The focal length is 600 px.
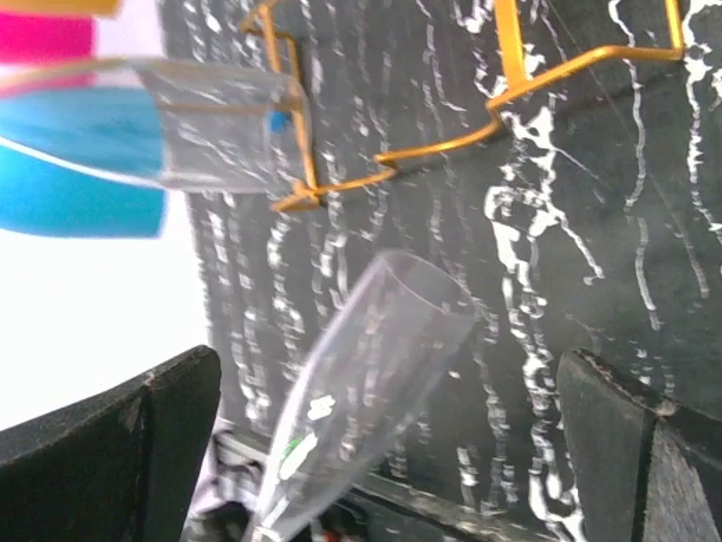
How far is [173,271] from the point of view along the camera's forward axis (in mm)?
851

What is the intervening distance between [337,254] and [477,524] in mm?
243

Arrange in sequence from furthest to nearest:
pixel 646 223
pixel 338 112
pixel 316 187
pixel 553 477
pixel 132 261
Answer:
pixel 132 261 → pixel 316 187 → pixel 338 112 → pixel 553 477 → pixel 646 223

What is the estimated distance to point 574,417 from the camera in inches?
5.11

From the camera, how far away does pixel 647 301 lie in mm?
279

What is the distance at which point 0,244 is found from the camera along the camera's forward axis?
0.75m

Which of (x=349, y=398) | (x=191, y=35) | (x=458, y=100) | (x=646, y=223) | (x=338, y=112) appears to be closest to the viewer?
(x=349, y=398)

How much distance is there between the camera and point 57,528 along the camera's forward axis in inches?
3.28

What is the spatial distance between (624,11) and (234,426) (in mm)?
675

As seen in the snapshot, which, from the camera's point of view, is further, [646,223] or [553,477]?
[553,477]

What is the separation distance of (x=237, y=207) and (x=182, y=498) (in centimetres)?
58.9

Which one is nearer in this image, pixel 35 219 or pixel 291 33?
pixel 35 219

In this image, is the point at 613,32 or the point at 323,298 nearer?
the point at 613,32

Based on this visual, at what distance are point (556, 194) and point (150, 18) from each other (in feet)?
2.36

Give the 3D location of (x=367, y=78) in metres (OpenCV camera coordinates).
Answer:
(0.006, -0.143, 0.453)

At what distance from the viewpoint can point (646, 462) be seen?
89 mm

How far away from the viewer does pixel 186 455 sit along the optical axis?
12.9 cm

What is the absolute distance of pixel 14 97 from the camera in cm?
23.3

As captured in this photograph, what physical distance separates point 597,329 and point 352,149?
0.25 meters

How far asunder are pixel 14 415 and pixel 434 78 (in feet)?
2.14

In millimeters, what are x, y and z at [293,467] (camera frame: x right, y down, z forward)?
(-26, 76, 234)

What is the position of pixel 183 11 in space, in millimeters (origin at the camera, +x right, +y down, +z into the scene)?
(-214, -315, 761)

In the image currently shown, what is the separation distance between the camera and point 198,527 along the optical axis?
0.54 m
